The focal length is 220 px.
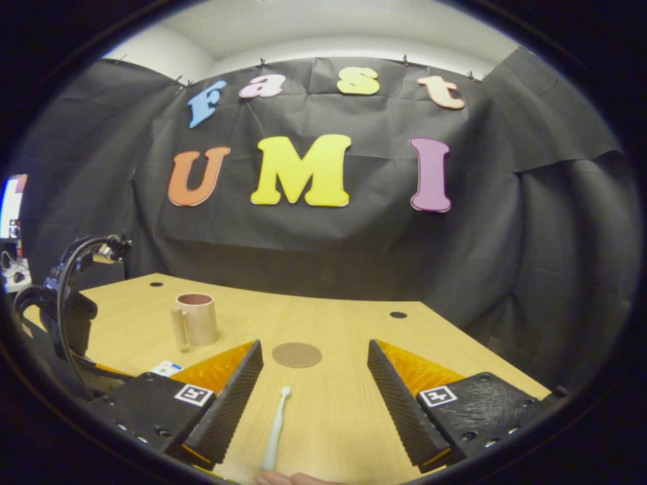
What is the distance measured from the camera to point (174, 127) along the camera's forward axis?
2.687 ft

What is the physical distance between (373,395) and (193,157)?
1.106 meters

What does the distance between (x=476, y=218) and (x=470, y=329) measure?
0.486 metres

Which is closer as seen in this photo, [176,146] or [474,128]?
[474,128]

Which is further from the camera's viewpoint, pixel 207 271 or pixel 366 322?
pixel 207 271

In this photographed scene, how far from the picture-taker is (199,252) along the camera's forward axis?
735mm

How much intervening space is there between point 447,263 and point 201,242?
897 millimetres

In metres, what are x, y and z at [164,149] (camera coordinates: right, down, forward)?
(-0.821, -0.558, 0.796)

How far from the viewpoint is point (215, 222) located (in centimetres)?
73.3

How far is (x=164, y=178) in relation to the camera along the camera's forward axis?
30.84 inches

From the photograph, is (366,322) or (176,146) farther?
(176,146)

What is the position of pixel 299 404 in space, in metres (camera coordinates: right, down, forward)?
(-0.029, 0.233, 0.199)

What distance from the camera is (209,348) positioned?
304mm

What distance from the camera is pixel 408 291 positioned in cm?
69.3

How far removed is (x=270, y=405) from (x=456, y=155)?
946 mm

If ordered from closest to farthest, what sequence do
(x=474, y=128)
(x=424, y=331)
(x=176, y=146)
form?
(x=424, y=331) → (x=474, y=128) → (x=176, y=146)

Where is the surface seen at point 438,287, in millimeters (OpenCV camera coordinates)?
(403, 177, 666)

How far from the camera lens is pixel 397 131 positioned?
0.698 meters

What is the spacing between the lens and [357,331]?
44.8 cm

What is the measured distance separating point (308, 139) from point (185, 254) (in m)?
0.701

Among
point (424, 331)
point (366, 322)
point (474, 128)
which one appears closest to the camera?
point (424, 331)

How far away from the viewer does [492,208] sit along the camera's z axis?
0.619 meters

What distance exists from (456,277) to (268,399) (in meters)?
0.707
